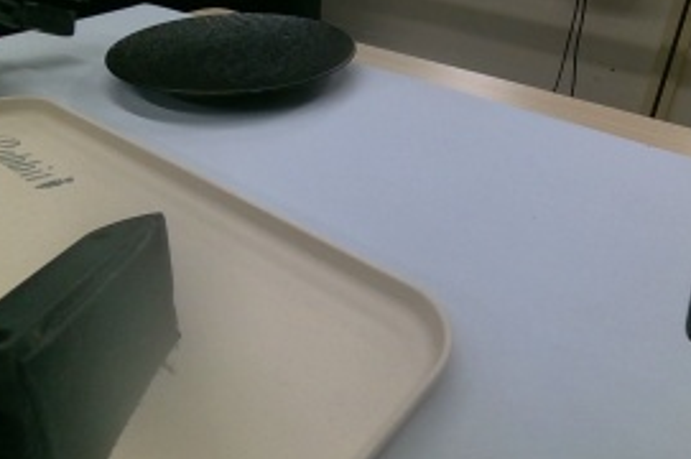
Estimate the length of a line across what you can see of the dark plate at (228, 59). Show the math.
Physical size ~ 20.7 cm
Opposite edges: (105, 58), (353, 58)
Size in pixels = 353 - 105 = 248 px
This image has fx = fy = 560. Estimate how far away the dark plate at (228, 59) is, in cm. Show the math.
Distance from the camera = focal length * physical size / size in pixels = 560 * 20.7 / 248 = 46.7 cm
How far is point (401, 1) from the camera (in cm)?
170.7
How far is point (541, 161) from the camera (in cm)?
36.2
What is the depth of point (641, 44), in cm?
138.7
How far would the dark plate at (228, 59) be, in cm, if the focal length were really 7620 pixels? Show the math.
Distance from the camera = focal length * physical size / size in pixels = 7620 * 20.7 / 248 = 636.0 cm
